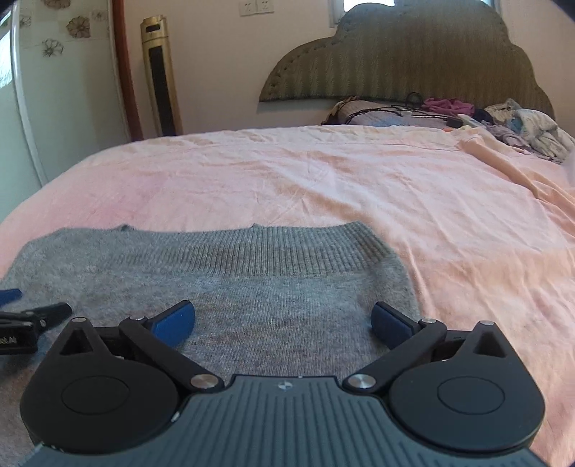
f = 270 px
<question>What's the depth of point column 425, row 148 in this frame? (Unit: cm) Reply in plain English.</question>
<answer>Maybe 42.5 cm.</answer>
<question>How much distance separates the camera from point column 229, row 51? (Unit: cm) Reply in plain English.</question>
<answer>About 106.2 cm.</answer>
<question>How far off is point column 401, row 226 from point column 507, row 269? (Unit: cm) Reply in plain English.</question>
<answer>It comes to 11.0 cm.</answer>
